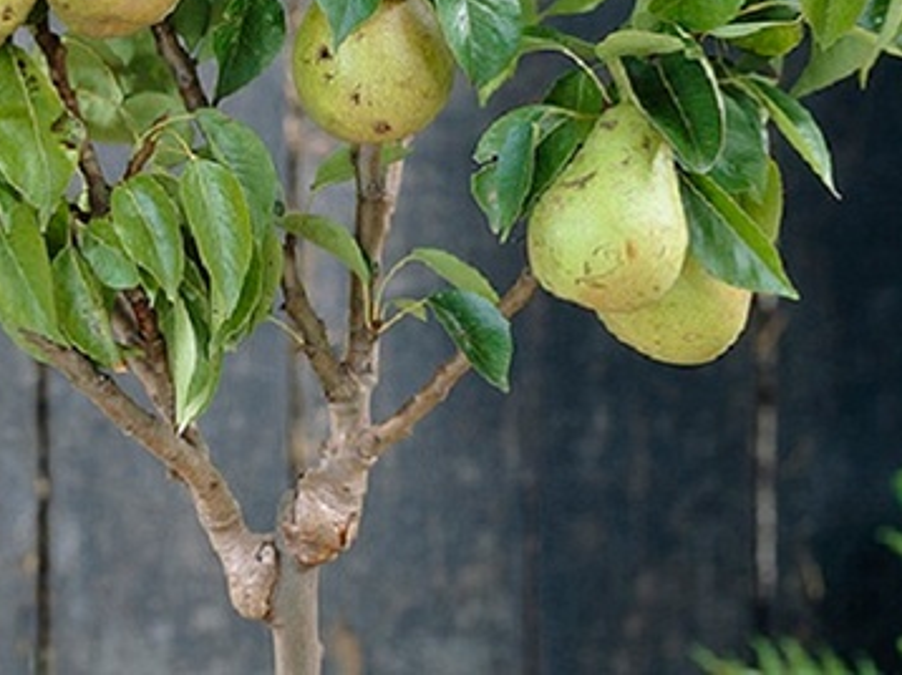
is the ripening pear at x=610, y=217 thinner than 0.12 metres across
yes

0.03 metres: is the tree branch at x=190, y=472 wider than that?
no

